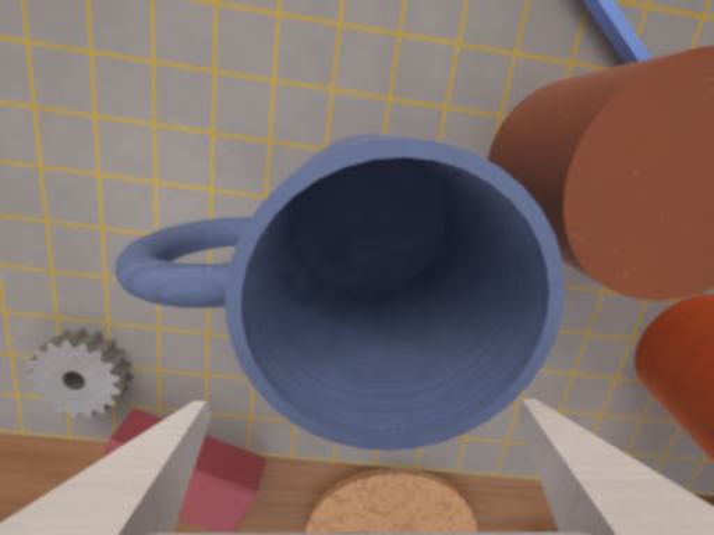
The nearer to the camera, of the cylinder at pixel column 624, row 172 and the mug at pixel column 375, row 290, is the cylinder.
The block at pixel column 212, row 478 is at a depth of 17.2 cm.
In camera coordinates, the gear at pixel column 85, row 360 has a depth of 16.4 cm.
